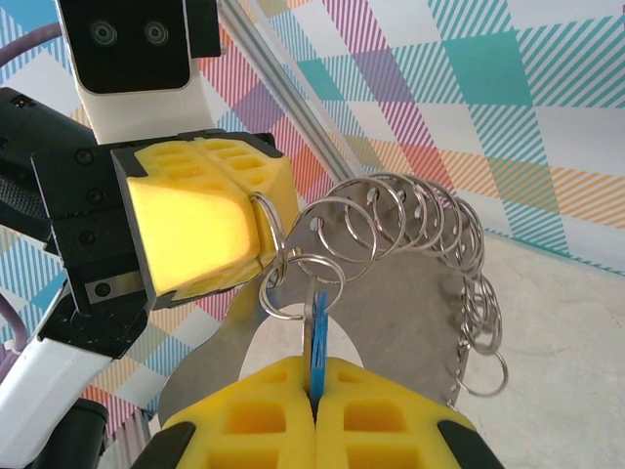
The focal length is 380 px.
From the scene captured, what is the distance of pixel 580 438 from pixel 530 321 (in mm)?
147

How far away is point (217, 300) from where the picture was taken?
88.9 centimetres

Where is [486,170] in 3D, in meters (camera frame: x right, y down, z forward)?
(0.258, -0.094, 0.551)

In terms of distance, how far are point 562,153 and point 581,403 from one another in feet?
0.927

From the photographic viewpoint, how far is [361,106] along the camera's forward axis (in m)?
0.665

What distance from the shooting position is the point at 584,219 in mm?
482

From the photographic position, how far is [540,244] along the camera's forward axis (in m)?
0.589

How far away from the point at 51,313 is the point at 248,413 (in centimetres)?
23.4

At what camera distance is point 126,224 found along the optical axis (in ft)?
0.503

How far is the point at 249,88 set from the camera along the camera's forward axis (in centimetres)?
77.9

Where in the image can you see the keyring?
[468, 242]

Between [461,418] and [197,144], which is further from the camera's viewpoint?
[197,144]

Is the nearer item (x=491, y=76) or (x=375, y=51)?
(x=491, y=76)

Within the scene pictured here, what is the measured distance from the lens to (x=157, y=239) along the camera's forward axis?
104 millimetres

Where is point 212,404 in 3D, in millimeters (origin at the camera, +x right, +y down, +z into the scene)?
(-18, 31, 70)

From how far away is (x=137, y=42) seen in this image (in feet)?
0.462

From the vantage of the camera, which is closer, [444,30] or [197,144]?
[197,144]

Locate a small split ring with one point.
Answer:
[293,285]

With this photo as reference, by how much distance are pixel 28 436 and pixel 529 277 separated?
2.019 feet
